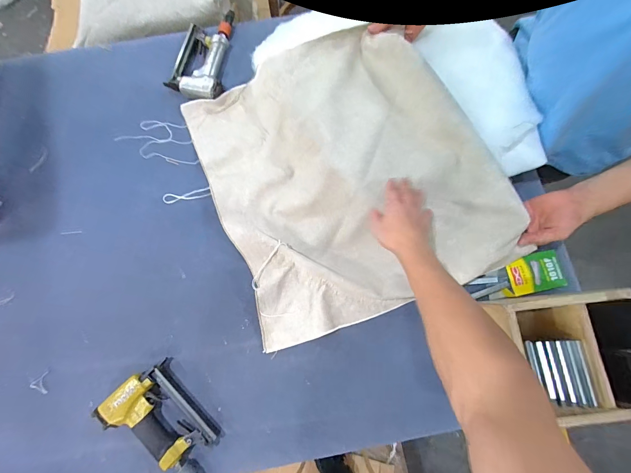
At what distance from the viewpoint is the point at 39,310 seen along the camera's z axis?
62.5 cm

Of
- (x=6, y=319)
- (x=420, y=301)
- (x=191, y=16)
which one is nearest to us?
(x=420, y=301)

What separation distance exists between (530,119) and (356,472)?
3.757 feet

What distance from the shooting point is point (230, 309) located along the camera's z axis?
635 mm

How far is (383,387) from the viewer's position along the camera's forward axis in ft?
1.974

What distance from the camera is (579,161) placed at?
664 millimetres

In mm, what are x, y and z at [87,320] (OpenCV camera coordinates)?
(-468, 173, 623)

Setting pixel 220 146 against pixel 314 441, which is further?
pixel 220 146

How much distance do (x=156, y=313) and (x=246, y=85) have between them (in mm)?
551

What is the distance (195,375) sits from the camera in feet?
1.996

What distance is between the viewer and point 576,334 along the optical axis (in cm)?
52.2

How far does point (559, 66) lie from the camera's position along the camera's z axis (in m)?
0.537

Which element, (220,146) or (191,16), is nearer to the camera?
(220,146)

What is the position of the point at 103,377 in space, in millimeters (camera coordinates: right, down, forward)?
(-425, 283, 607)

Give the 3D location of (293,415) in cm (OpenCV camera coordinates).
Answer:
(-4.4, 35.3, 59.8)

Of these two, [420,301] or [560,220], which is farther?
[560,220]

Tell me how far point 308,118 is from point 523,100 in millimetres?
433

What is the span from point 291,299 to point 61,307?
0.473 meters

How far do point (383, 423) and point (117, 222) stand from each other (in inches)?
27.74

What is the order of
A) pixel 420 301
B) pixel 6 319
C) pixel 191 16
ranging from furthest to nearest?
pixel 191 16
pixel 6 319
pixel 420 301

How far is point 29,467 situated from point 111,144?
0.664m

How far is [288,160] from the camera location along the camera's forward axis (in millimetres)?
688

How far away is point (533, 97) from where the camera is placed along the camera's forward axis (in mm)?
623
